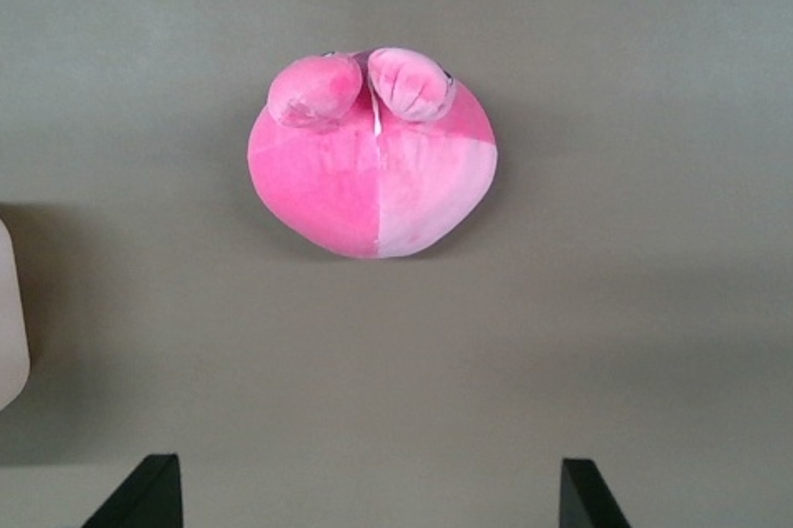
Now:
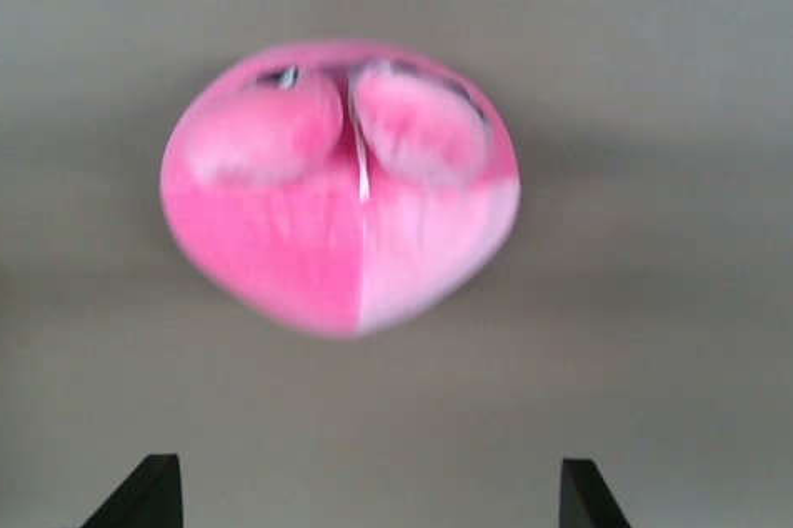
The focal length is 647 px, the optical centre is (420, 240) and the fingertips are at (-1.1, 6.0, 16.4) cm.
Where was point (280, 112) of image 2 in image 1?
[323, 68]
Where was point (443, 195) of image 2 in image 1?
[432, 137]
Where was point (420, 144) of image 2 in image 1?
[405, 85]
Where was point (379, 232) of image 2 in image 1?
[389, 156]
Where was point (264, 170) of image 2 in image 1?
[314, 107]
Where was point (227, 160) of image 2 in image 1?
[292, 99]
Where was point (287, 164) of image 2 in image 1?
[328, 102]
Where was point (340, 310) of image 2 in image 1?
[366, 221]
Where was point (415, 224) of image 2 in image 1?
[414, 154]
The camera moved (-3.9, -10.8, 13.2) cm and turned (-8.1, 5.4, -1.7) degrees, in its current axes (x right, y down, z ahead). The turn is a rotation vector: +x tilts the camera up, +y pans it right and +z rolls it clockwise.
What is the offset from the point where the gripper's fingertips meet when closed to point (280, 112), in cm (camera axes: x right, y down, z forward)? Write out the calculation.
In image 1: (323, 68)
Lens distortion: small
Without the rotation = (323, 68) rotated by (8.1, -5.4, 1.7) degrees = (260, -43)
Parallax in y = -43 − 112 = -155 px
Pixels from centre = -43 − 240 = -283 px
Depth = (focal length × move down − pixels from centre × move ahead) ÷ parallax = (647 × (-10.8) − (-283) × 13.2) ÷ (-155) = (-6987.6 − (-3735.6)) ÷ (-155) = -3252 ÷ (-155) = 21.0 cm
Right of the camera = (x − centre x) × depth ÷ focal length = (280 − 420) × 21.0 ÷ 647 = -4.5 cm
Down from the camera = (y − centre y) × depth ÷ focal length = (112 − 240) × 21.0 ÷ 647 = -4.2 cm
Offset = (right, down, depth) − fingertips = (-4.5, -4.2, 21.0) − (-1.1, 6.0, 16.4) = (-3.4, -10.2, 4.6) cm
Between the fingers? no
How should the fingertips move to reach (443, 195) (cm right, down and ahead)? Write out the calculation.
In image 1: (432, 137)
Lens distortion: small
Without the rotation = (432, 137) rotated by (8.1, -5.4, 1.7) degrees = (375, 39)
Parallax in y = 39 − 195 = -156 px
Pixels from centre = 39 − 240 = -201 px
Depth = (focal length × move down − pixels from centre × move ahead) ÷ parallax = (647 × (-10.8) − (-201) × 13.2) ÷ (-156) = (-6987.6 − (-2653.2)) ÷ (-156) = -4334.4 ÷ (-156) = 27.8 cm
Right of the camera = (x − centre x) × depth ÷ focal length = (443 − 420) × 27.8 ÷ 647 = 1.0 cm
Down from the camera = (y − centre y) × depth ÷ focal length = (195 − 240) × 27.8 ÷ 647 = -1.9 cm
Offset = (right, down, depth) − fingertips = (1.0, -1.9, 27.8) − (-1.1, 6.0, 16.4) = (2.1, -7.9, 11.4) cm
Between the fingers? no
